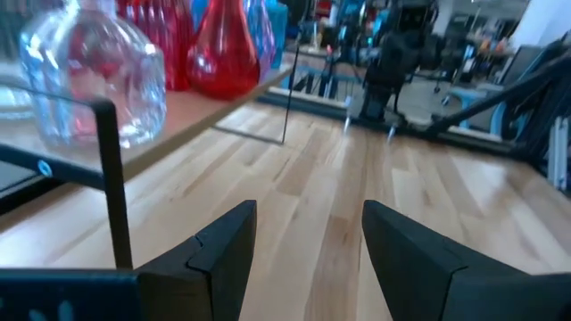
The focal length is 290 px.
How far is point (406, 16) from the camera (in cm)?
49.2
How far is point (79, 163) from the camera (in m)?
0.14
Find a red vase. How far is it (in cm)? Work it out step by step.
Pixel: (223, 66)
Edge pixels: (189, 49), (255, 49)
Size in the image = 255 − 189 = 66 px
Real size ≈ 5.6 cm
Distance = focal length × real size / size in the image = 290 × 5.6 / 66 = 24.6 cm
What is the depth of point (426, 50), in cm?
46.8
